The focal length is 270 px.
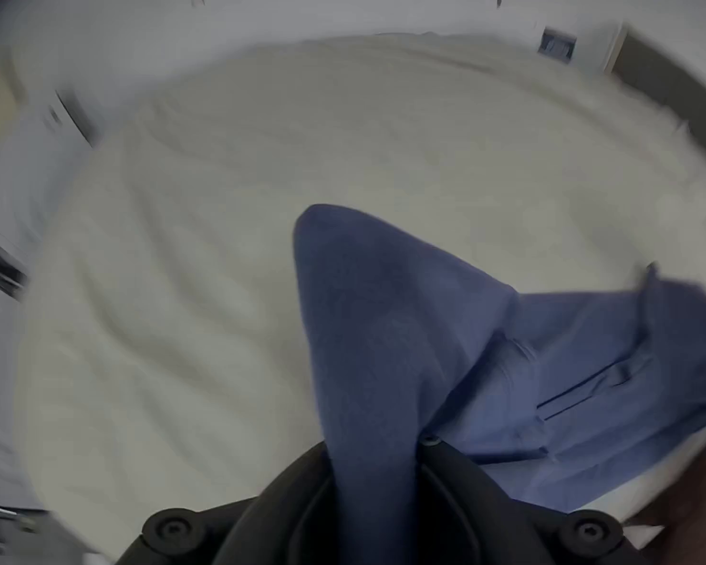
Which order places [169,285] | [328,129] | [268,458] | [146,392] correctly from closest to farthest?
[268,458] → [146,392] → [169,285] → [328,129]

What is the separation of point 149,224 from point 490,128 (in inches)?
18.86

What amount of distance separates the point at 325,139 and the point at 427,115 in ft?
0.472

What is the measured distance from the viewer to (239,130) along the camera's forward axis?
0.368 metres

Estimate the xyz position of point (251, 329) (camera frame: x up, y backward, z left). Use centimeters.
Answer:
(-3.9, -21.9, 8.7)

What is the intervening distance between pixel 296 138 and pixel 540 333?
0.351 metres

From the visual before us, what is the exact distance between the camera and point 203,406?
19.8 centimetres

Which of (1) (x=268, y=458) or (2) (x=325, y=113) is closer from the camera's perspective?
(1) (x=268, y=458)

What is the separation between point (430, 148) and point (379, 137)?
2.52 inches

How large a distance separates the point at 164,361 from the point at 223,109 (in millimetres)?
472

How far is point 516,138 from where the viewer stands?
287 millimetres

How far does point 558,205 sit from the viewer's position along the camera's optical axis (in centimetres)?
23.2

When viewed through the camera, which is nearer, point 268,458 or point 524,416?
point 524,416

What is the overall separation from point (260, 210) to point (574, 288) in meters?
0.318

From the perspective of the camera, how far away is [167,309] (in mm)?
244

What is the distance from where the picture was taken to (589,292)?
0.606 ft

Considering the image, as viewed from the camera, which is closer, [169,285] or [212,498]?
[212,498]

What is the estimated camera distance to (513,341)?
169mm

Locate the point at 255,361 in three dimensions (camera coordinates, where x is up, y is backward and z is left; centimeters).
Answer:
(-6.3, -20.7, 8.0)

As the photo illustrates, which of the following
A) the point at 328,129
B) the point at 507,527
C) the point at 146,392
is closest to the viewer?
the point at 507,527

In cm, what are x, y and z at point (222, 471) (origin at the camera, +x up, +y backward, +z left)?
(-15.2, -17.2, 11.3)

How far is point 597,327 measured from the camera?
16.2cm

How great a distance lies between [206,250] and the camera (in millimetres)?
265
